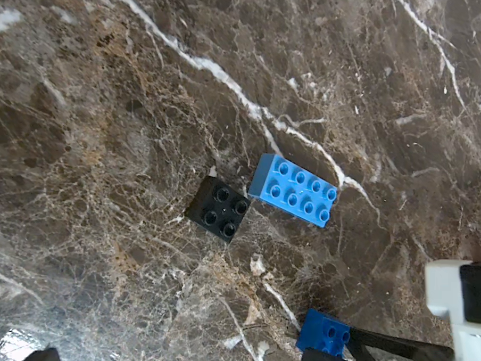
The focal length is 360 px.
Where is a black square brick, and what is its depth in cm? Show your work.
Pixel: (219, 207)
Endpoints: (196, 194), (241, 222)
Apparent span = sqrt((241 - 196)**2 + (222 - 194)**2) = 53 px
True span ~ 3.6 cm
Distance from the camera = focal length * true span / apparent span = 360 * 3.6 / 53 = 24.5 cm
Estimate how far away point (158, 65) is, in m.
0.234
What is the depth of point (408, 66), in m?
0.337
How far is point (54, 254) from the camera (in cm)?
21.3
